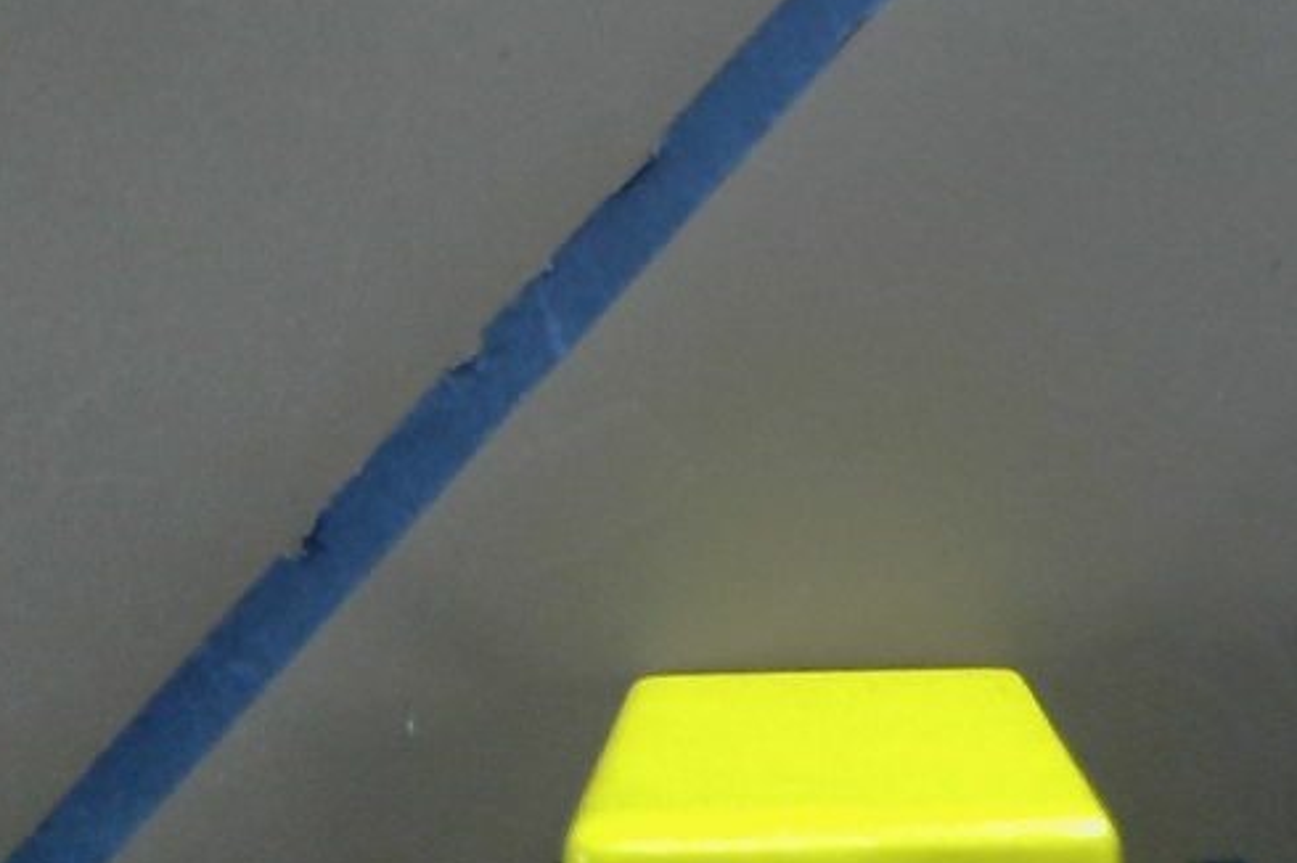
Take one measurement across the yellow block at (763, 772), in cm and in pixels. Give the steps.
Real size: about 5.0 cm
Edge pixels: (591, 772), (1083, 772)
Apparent size = 1083 - 591 = 492 px
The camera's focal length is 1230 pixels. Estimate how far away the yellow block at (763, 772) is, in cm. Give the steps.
Depth = focal length * real size / apparent size = 1230 * 5.0 / 492 = 12.5 cm
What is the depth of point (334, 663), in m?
0.154
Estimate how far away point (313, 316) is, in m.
0.156
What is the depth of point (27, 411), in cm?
15.4
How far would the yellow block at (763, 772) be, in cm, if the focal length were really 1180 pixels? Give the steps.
Depth = focal length * real size / apparent size = 1180 * 5.0 / 492 = 12.0 cm
